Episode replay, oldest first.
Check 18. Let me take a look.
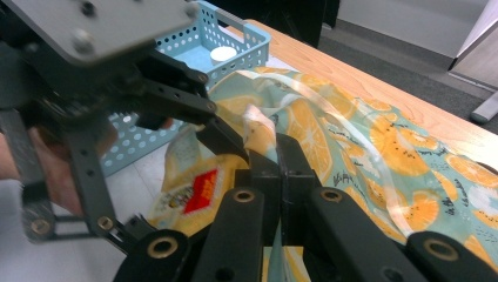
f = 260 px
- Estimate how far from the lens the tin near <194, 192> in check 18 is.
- It's roughly 16.3 cm from the lens.
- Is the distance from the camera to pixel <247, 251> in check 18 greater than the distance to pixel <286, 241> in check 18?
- no
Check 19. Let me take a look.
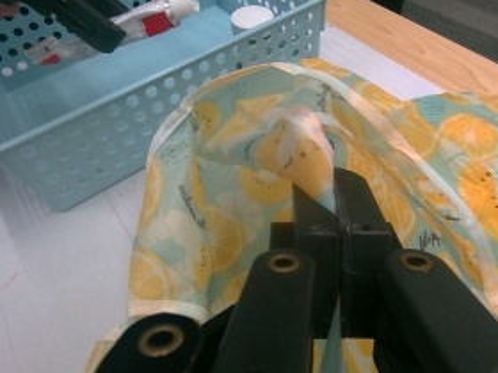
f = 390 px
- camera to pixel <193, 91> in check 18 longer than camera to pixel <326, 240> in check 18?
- yes
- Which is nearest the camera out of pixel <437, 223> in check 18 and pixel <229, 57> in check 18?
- The nearer one is pixel <437, 223> in check 18.
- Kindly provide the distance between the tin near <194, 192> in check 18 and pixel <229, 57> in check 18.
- Somewhere around 26.4 cm.
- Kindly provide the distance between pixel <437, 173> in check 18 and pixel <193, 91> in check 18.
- It's about 26.8 cm.
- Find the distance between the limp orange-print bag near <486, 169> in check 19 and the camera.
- Somewhere near 27.1 cm.
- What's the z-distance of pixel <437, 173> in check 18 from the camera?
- Depth: 27.2 cm.
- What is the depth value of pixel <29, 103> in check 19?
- 41.3 cm, roughly.
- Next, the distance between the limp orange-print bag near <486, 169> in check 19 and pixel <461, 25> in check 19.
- Just about 151.6 cm.
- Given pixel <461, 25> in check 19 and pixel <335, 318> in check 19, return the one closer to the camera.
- Pixel <335, 318> in check 19.
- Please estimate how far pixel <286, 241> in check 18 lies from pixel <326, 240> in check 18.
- Straight line: 2.4 cm.
